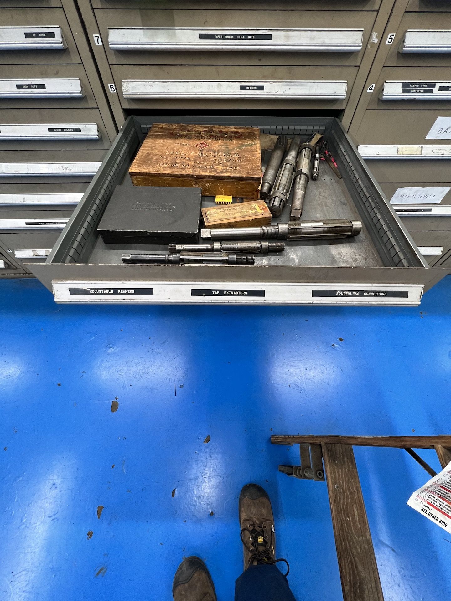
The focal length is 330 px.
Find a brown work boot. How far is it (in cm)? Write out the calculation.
Pixel: (256, 526)
Opposite edges: (252, 484), (260, 562)
Apparent size = sqrt((260 - 252)^2 + (562 - 484)^2) = 78 px
Actual size ≈ 21.6 cm
Depth = focal length * actual size / apparent size = 330 * 21.6 / 78 = 91.4 cm
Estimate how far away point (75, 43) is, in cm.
80.4
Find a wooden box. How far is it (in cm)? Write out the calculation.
Pixel: (201, 159)
Opposite edges: (136, 156), (260, 163)
Apparent size = sqrt((260 - 136)^2 + (163 - 156)^2) = 124 px
Actual size ≈ 31.6 cm
Depth = focal length * actual size / apparent size = 330 * 31.6 / 124 = 84.1 cm
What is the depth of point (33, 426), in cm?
109.5
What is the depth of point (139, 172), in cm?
80.9
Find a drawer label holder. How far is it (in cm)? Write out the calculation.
Pixel: (232, 293)
Opposite edges: (54, 290), (421, 293)
Apparent size = sqrt((421 - 54)^2 + (293 - 290)^2) = 367 px
Actual size ≈ 73.6 cm
Depth = focal length * actual size / apparent size = 330 * 73.6 / 367 = 66.2 cm
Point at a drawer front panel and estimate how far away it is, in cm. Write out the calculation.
Pixel: (233, 37)
Opposite edges: (101, 34), (368, 37)
Apparent size = sqrt((368 - 101)^2 + (37 - 34)^2) = 267 px
Actual size ≈ 63.6 cm
Depth = focal length * actual size / apparent size = 330 * 63.6 / 267 = 78.6 cm
